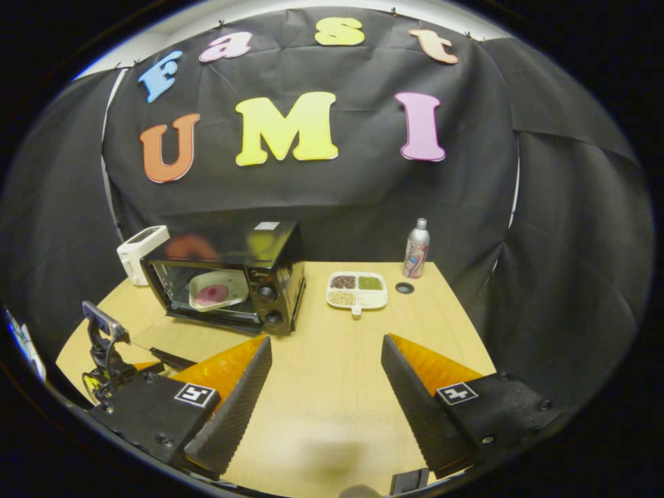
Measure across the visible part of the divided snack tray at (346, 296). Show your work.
True size: about 16.0 cm
Edge pixels: (326, 292), (386, 294)
Size in pixels = sqrt((386 - 326)^2 + (294 - 292)^2) = 60 px
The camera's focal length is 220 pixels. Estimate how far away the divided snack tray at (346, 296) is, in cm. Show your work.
Depth = focal length * true size / size in pixels = 220 * 16.0 / 60 = 58.7 cm
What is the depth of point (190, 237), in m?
0.503
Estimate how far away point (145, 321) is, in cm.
45.3
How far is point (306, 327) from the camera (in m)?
0.475
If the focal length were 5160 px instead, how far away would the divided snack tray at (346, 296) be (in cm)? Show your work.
Depth = focal length * true size / size in pixels = 5160 * 16.0 / 60 = 1376.0 cm
